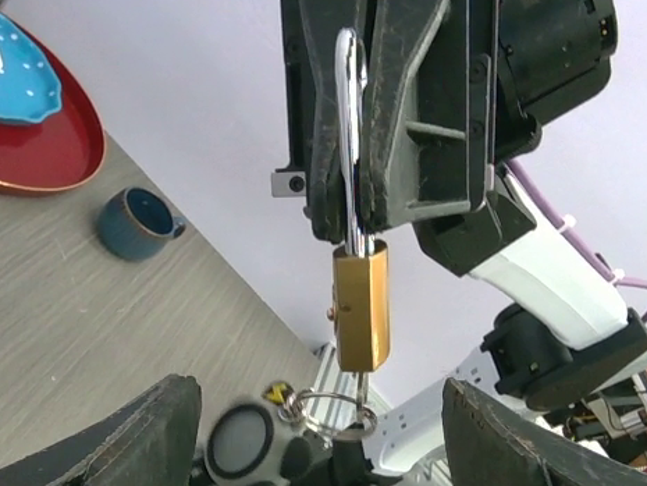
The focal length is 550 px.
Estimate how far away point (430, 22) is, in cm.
13.7
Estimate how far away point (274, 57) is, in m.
0.75
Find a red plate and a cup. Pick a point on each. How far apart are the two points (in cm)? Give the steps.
Red plate: pixel (45, 159), depth ≈ 66.8 cm
Cup: pixel (138, 223), depth ≈ 65.4 cm
Difference in the image plane ≈ 14.7 cm
Depth difference = 66.8 - 65.4 = 1.4 cm
Distance = √(difference in the image plane² + depth difference²) = √(14.7² + 1.4²) = 14.8 cm
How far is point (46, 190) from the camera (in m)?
0.62
